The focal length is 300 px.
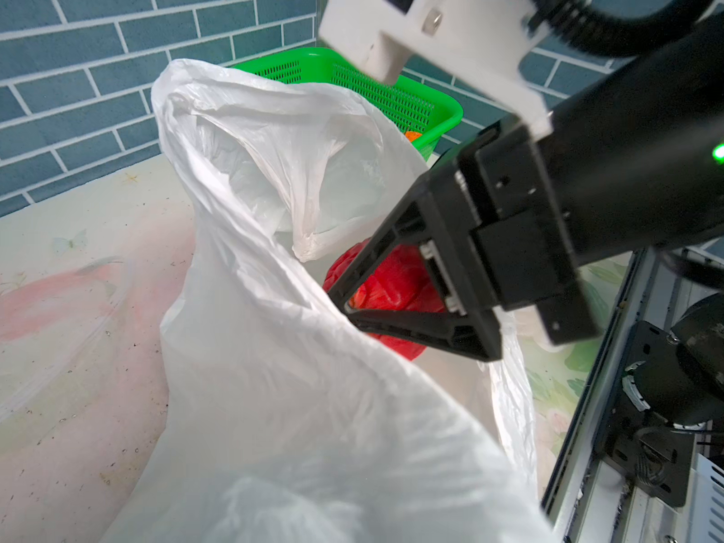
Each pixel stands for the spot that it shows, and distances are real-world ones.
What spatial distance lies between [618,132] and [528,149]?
2.2 centimetres

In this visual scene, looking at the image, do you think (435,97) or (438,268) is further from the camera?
(435,97)

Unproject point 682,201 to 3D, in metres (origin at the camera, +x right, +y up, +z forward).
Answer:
(0.084, 0.017, 0.091)

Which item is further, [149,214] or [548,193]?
[149,214]

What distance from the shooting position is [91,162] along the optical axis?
480 millimetres

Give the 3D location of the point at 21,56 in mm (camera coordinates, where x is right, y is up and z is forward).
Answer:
(-435, 258, 371)

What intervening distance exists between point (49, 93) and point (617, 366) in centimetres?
80.8

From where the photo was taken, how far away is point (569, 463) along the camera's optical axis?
0.306 meters

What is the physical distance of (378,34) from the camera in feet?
0.339

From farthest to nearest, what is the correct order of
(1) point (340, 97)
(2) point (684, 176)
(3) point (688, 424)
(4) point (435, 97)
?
(4) point (435, 97) > (3) point (688, 424) > (1) point (340, 97) > (2) point (684, 176)

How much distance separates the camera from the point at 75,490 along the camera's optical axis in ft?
0.723

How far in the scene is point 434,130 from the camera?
50.1 centimetres

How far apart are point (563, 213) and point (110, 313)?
1.379ft

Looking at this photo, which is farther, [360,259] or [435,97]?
[435,97]

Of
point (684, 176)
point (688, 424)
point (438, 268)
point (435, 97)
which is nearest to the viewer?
point (684, 176)

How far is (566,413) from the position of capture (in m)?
0.341

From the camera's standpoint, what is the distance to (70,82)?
1.378ft

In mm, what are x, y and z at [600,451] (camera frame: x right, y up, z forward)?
(235, -167, 312)

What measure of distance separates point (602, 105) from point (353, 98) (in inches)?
5.85

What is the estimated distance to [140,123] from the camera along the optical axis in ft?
1.706

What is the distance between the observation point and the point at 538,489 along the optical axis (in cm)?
28.7

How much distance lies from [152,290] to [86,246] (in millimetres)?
124

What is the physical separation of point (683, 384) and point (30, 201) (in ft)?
2.785
